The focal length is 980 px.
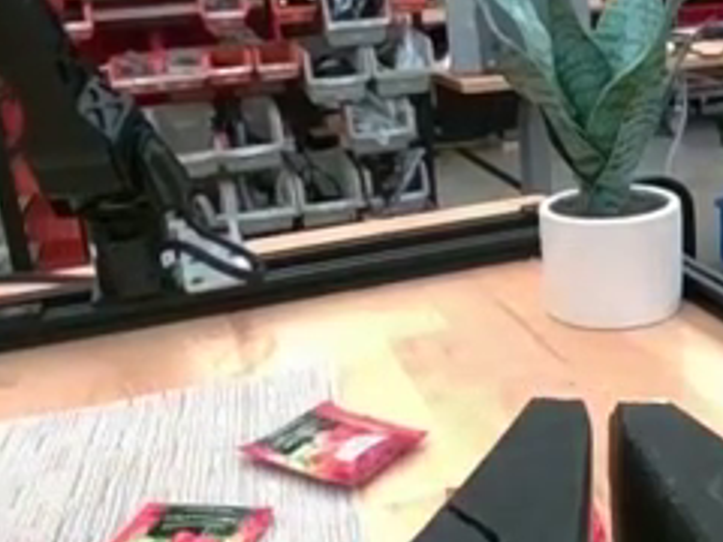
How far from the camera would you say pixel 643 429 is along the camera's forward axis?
0.090m

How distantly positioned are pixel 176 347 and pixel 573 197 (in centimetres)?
29.0

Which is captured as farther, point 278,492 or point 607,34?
point 607,34

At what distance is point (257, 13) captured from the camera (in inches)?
95.90

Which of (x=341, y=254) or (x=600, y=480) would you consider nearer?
(x=600, y=480)

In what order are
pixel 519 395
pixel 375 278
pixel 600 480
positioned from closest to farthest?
pixel 600 480 < pixel 519 395 < pixel 375 278

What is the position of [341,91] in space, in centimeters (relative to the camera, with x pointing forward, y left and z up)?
(243.8, 4.0, 44.3)

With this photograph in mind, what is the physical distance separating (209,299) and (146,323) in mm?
47

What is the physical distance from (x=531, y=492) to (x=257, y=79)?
243.2 cm

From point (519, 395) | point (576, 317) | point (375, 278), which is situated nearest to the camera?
point (519, 395)

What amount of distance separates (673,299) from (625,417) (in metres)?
0.575

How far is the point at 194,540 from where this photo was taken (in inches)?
17.76

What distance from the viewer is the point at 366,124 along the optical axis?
247.7 cm

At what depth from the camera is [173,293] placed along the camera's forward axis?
74.9 centimetres

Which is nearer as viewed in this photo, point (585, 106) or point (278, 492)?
point (278, 492)

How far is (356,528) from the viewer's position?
44.9 centimetres

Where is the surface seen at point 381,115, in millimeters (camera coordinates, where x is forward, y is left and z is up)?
(2490, -58, 394)

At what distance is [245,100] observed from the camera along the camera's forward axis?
2528 millimetres

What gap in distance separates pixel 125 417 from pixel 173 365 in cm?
7.3

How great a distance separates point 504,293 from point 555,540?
65.2 cm

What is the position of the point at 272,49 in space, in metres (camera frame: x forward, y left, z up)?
(2.446, 0.209, 0.545)

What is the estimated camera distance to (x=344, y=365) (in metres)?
0.626

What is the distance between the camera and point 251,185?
2.577m
